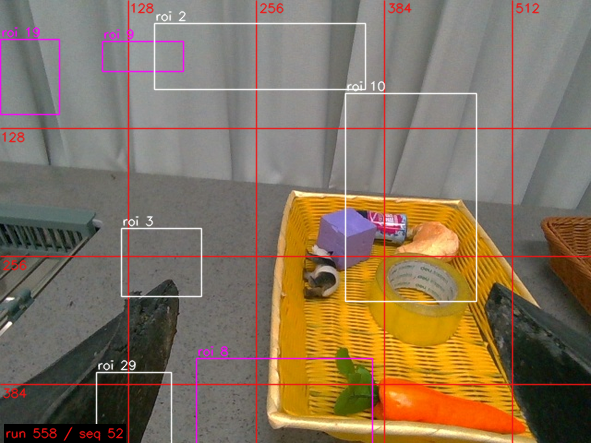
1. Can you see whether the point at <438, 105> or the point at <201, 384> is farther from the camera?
point at <438, 105>
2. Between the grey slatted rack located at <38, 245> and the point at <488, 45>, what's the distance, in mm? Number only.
831
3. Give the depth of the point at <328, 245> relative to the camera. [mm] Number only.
522
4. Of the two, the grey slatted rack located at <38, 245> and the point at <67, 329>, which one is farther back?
grey slatted rack located at <38, 245>
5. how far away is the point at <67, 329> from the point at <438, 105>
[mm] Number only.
641
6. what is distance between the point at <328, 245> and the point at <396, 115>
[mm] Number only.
303
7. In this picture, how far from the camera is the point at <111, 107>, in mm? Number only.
697
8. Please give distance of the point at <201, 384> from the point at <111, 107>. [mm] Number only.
567
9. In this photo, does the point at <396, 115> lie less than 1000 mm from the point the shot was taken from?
yes
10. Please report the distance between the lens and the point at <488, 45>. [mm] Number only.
598
